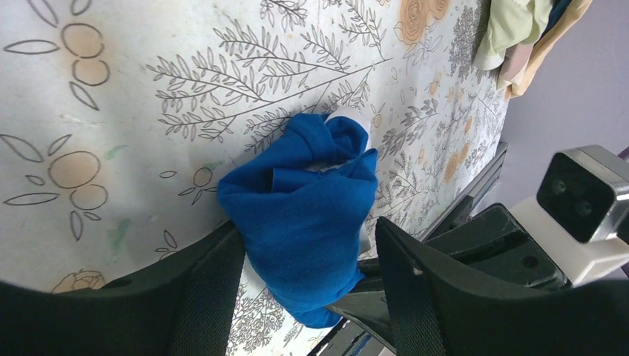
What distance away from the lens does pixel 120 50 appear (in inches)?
3.68

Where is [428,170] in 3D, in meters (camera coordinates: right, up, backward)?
(0.114, 0.011, -0.325)

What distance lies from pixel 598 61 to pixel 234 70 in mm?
609

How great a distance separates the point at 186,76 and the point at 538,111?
0.641 meters

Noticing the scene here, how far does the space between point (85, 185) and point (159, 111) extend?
32 millimetres

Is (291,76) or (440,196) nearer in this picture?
(291,76)

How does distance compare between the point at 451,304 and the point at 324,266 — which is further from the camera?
the point at 324,266

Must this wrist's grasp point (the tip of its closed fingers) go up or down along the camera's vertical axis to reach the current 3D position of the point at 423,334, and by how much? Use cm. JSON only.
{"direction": "down", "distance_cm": 2.3}

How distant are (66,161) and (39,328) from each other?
6.7 centimetres

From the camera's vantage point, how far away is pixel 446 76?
286mm

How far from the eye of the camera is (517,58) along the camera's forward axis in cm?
35.3

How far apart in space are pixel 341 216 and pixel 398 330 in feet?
0.149

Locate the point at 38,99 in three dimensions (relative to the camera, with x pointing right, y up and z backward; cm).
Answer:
(-7.3, 2.2, -8.3)

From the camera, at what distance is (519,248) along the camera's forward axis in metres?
0.171

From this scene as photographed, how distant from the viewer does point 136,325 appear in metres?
0.058

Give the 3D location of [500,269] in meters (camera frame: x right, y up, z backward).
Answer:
(0.098, -0.047, -0.168)

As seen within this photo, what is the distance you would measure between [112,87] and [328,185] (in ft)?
0.254

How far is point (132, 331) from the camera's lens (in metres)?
0.057

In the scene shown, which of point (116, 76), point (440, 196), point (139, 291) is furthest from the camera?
point (440, 196)

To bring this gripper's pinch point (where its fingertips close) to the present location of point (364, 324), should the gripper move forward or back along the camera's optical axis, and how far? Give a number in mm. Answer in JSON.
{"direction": "forward", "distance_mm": 33}

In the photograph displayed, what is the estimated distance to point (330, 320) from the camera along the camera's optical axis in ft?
0.600

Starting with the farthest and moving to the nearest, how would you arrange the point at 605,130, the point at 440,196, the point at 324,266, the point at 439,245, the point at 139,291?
the point at 605,130
the point at 440,196
the point at 439,245
the point at 324,266
the point at 139,291

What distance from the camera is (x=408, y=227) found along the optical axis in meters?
0.330

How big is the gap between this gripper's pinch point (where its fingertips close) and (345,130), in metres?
0.046

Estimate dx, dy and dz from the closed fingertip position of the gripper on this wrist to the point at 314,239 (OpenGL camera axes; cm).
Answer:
(0.1, -0.5, 1.9)

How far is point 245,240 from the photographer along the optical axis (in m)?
0.131

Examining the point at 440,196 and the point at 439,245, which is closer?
the point at 439,245
